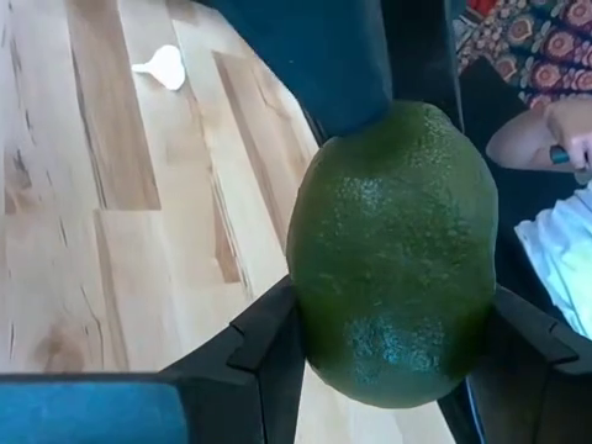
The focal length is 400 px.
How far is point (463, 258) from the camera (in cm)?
8.0
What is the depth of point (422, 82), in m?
0.117
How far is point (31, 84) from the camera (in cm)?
28.6
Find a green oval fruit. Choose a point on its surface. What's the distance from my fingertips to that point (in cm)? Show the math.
Where the fingertips would meet: pixel (382, 295), depth ≈ 11.0 cm
Green oval fruit: pixel (394, 232), depth ≈ 7.8 cm
Forward = object depth − fingertip depth = 7.8 − 11.0 = -3.2 cm
Right of the fingertips ≈ -0.1 cm
Down from the fingertips ≈ -1.8 cm
Distance = √(forward² + right² + down²) = √((-3.2)² + (-0.1)² + (-1.8)²) = 3.7 cm
